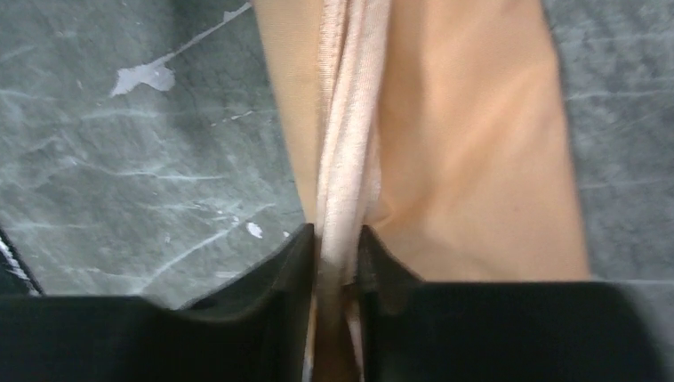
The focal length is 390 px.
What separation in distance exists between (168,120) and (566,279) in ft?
0.602

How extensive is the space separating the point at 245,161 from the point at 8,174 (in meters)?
0.132

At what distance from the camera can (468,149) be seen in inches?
5.77

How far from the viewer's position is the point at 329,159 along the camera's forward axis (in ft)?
0.438

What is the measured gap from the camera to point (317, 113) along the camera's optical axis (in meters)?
0.156

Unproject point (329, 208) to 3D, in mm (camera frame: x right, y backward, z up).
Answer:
(-2, -132, -6)

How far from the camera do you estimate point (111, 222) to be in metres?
0.196

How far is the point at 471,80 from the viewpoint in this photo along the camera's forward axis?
0.140 metres

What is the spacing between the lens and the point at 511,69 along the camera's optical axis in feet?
0.451

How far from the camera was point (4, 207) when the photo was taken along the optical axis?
0.208 metres

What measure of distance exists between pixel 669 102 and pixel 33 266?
0.306m

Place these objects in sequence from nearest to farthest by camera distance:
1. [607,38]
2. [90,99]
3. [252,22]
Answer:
[607,38] < [252,22] < [90,99]

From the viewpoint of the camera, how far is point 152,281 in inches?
7.91

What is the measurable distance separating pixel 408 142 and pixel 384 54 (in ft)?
0.114

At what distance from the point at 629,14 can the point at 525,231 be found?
0.278 feet

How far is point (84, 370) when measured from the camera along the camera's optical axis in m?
0.031

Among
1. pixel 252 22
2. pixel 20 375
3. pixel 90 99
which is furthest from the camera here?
pixel 90 99

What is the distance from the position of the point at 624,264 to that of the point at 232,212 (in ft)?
0.550

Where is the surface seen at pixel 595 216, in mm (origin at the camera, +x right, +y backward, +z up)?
(102, -147, -10)

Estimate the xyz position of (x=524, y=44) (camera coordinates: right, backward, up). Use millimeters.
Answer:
(67, -135, 53)

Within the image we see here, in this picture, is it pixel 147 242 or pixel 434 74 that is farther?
pixel 147 242

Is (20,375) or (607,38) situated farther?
(607,38)

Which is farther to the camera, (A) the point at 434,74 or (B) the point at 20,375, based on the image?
(A) the point at 434,74
